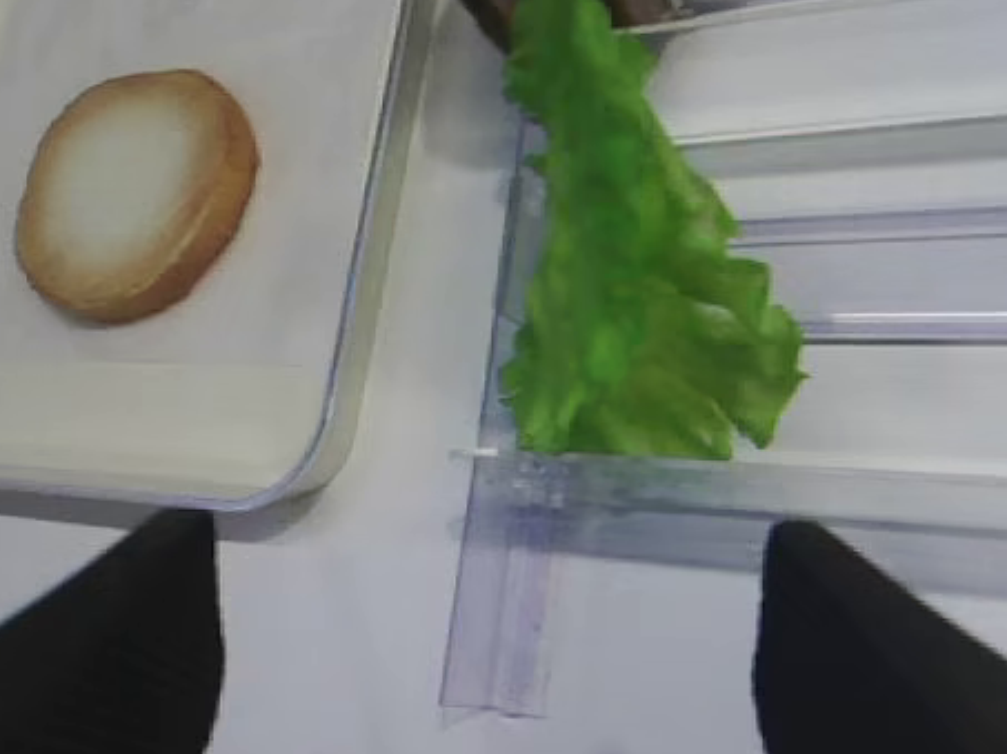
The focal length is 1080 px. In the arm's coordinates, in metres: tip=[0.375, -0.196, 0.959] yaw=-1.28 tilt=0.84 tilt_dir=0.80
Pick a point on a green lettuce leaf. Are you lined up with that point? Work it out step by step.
Green lettuce leaf: pixel (619, 336)
Where the gripper would land, going straight down: (824, 650)
Gap right in the picture ≈ -0.016 m
Gap up in the picture ≈ 0.055 m
Picture right, in the arm's axes = (cos(yaw), sin(yaw)) = (cos(-1.28), sin(-1.28)) = (0.287, -0.958)
Picture up, in the arm's axes = (-sin(yaw), cos(yaw)) = (0.958, 0.287)
Move = gap right * picture right + gap up * picture up = -0.016 * (0.287, -0.958) + 0.055 * (0.958, 0.287) = (0.048, 0.031) m
Goal = tip + move = (0.375, -0.196) + (0.048, 0.031) = (0.423, -0.165) m
Length of the move = sqrt(0.048^2 + 0.031^2) = 0.057 m
Lined up (within 0.02 m)? 0.057 >= 0.02, so no
